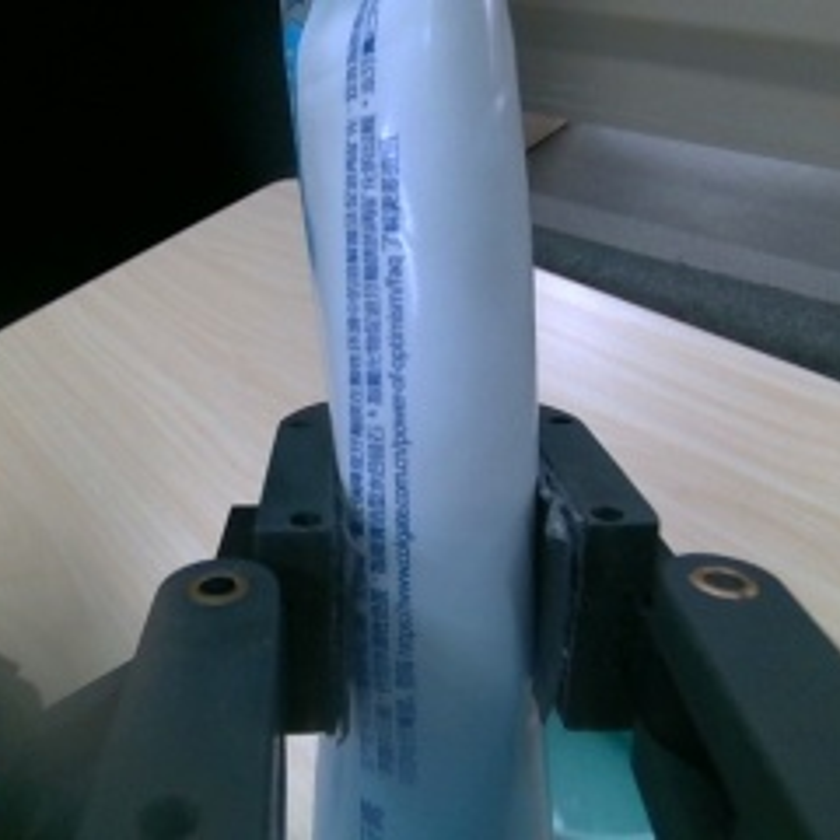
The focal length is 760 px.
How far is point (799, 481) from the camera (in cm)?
34.3
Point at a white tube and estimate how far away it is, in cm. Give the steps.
Position in the image: (404, 68)
Edges: (334, 422), (537, 416)
Span in pixels = √((537 - 334)² + (422 - 416)²) = 203 px
Actual span ≈ 2.3 cm
Depth = focal length × actual span / span in pixels = 760 × 2.3 / 203 = 8.6 cm
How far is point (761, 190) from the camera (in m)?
1.606
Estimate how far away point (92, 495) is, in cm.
41.6
